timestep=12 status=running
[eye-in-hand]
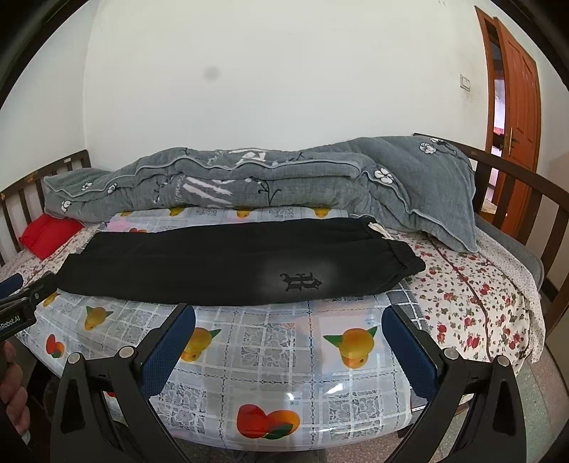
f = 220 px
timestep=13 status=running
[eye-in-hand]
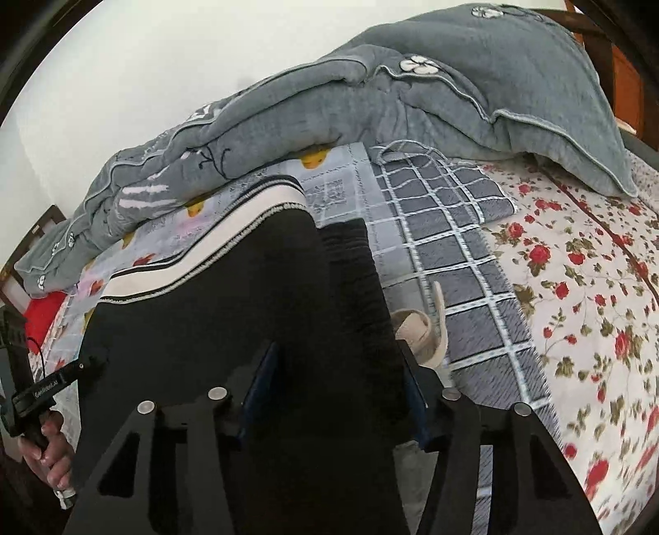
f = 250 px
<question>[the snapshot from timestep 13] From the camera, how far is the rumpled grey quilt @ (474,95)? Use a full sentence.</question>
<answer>Looking through the camera, the rumpled grey quilt @ (474,95) is about 24.8 centimeters away.</answer>
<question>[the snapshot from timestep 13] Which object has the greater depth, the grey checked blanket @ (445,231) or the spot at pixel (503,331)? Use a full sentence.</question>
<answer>Of the grey checked blanket @ (445,231) and the spot at pixel (503,331), the camera is farther from the grey checked blanket @ (445,231).</answer>
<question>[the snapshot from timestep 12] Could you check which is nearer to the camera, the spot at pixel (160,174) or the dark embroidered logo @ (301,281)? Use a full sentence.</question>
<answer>The spot at pixel (160,174) and the dark embroidered logo @ (301,281) differ in depth, and the closer of them is the dark embroidered logo @ (301,281).</answer>
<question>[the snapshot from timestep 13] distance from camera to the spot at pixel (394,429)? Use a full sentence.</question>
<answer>The camera sees the spot at pixel (394,429) at a depth of 8.9 centimeters.</answer>
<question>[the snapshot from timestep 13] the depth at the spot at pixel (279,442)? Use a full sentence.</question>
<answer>The range from the camera to the spot at pixel (279,442) is 8.9 centimeters.</answer>
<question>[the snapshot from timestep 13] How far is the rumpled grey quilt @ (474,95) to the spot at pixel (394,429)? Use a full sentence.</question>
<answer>The actual distance between the rumpled grey quilt @ (474,95) and the spot at pixel (394,429) is close to 40.1 centimeters.</answer>
